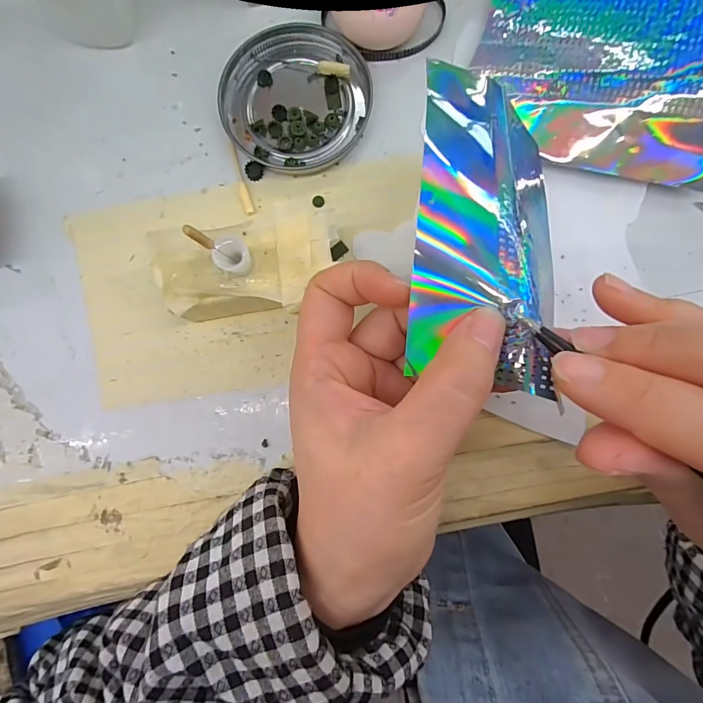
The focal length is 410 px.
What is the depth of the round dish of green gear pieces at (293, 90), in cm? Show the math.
Edges: (217, 98), (372, 98)
Actual size ~ 8.3 cm
Size in pixels = 372 - 217 = 155 px
Distance = focal length * actual size / size in pixels = 410 * 8.3 / 155 = 22.0 cm
